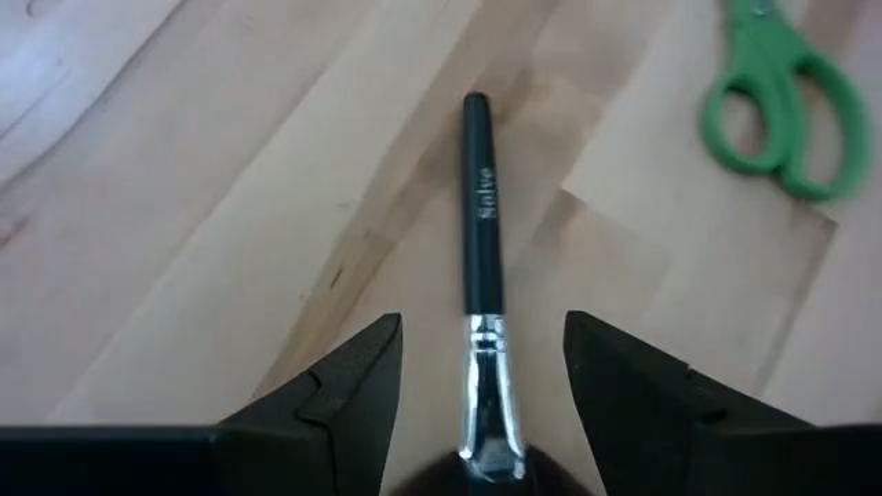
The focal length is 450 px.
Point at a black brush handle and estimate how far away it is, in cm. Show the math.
Location: (483, 250)
Edges: (463, 204), (497, 202)
Apparent size = sqrt((497 - 463)**2 + (204 - 202)**2) = 34 px
Real size ~ 1.1 cm
Distance = focal length * real size / apparent size = 450 * 1.1 / 34 = 14.6 cm
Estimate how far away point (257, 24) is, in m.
0.153
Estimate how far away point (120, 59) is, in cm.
14.7
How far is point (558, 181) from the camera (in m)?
0.148
